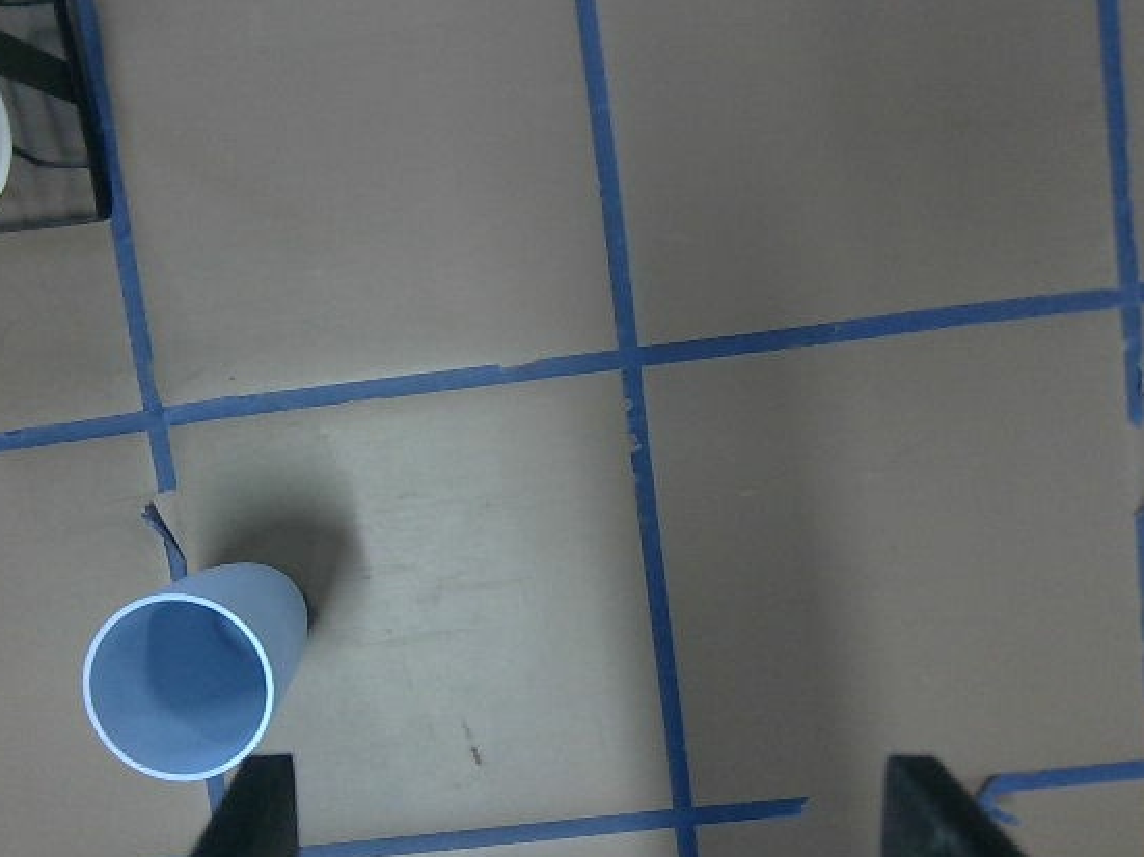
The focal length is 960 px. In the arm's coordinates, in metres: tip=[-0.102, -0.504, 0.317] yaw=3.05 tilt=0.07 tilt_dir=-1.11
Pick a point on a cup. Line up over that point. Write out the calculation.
Cup: at (192, 669)
Where the gripper would land: (561, 511)
Error right in the image ~ -0.181 m
Error up in the image ~ -0.071 m
Image right, in the arm's axes = (cos(yaw), sin(yaw)) = (cos(3.05), sin(3.05)) = (-0.996, 0.091)
Image up, in the arm's axes = (-sin(yaw), cos(yaw)) = (-0.091, -0.996)
Move = error right * image right + error up * image up = -0.181 * (-0.996, 0.091) + (-0.071) * (-0.091, -0.996) = (0.187, 0.054) m
Target = tip + move = (-0.102, -0.504) + (0.187, 0.054) = (0.085, -0.450) m
Length of the move = sqrt(0.187**2 + 0.054**2) = 0.195 m
Already lined up (within 0.02 m)? 0.195 >= 0.02, so no
